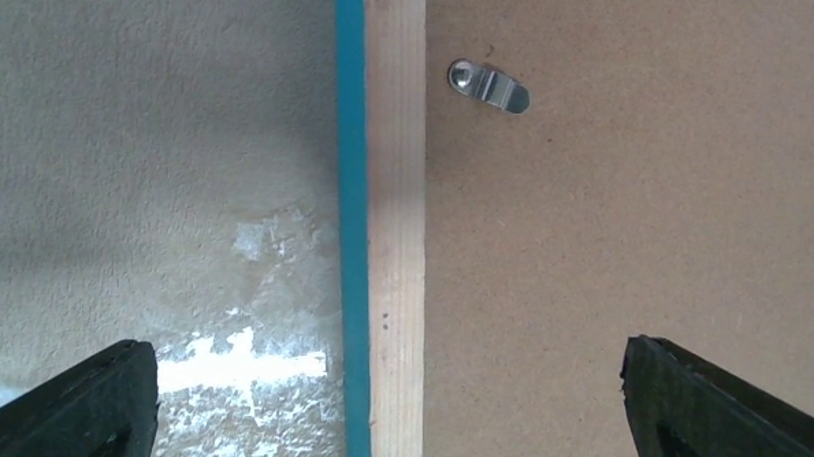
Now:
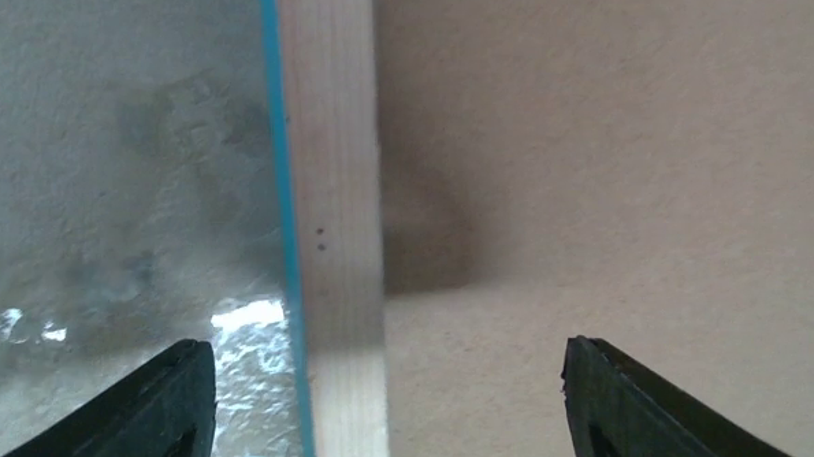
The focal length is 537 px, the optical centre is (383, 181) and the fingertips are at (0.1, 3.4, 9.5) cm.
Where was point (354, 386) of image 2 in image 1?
[401, 428]
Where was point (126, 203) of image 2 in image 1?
[236, 293]
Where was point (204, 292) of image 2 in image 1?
[284, 357]
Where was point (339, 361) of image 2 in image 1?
[392, 409]
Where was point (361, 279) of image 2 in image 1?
[410, 349]
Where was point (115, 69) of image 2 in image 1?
[239, 200]
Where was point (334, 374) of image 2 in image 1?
[388, 419]
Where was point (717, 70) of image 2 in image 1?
[651, 191]
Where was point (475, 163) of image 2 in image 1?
[485, 262]
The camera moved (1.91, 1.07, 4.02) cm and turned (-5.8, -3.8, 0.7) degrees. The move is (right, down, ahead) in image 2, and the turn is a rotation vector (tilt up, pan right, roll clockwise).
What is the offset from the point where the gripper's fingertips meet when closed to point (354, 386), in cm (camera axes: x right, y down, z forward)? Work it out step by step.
Match in image 1: (401, 428)
Lens distortion: small
With the camera's turn undone = (401, 428) rotated by (5.8, 3.8, -0.7) degrees = (438, 365)
Disparity in x = 438 - 354 = 84 px
Pixels from centre = 438 - 383 = 55 px
Depth = (focal length * move right - pixels from centre * move ahead) / disparity = (537 * 1.91 - 55 * 4.02) / 84 = (1025.67 - 221.1) / 84 = 804.57 / 84 = 9.6 cm
Right of the camera = (x - centre x) * depth / focal length = (354 - 383) * 9.6 / 537 = -0.5 cm
Down from the camera = (y - centre y) * depth / focal length = (386 - 181) * 9.6 / 537 = 3.7 cm
From the fingertips = (right, down, depth) - fingertips = (-0.5, 3.7, 9.6) - (0.1, 3.4, 9.5) = (-0.6, 0.3, 0.1) cm
Is that point where the fingertips would close? yes
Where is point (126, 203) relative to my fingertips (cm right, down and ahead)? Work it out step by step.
Match in image 1: (236, 293)
Lens distortion: small
With the camera's turn undone = (236, 293) rotated by (5.8, 3.8, -0.7) degrees = (277, 237)
Disparity in x = 277 - 126 = 151 px
Pixels from centre = 277 - 383 = -106 px
Depth = (focal length * move right - pixels from centre * move ahead) / disparity = (537 * 1.91 - (-106) * 4.02) / 151 = (1025.67 - (-426.12)) / 151 = 1451.79 / 151 = 9.6 cm
Right of the camera = (x - centre x) * depth / focal length = (126 - 383) * 9.6 / 537 = -4.6 cm
Down from the camera = (y - centre y) * depth / focal length = (203 - 181) * 9.6 / 537 = 0.4 cm
From the fingertips = (right, down, depth) - fingertips = (-4.6, 0.4, 9.6) - (0.1, 3.4, 9.5) = (-4.7, -3.0, 0.1) cm
Is that point where the fingertips would close? no
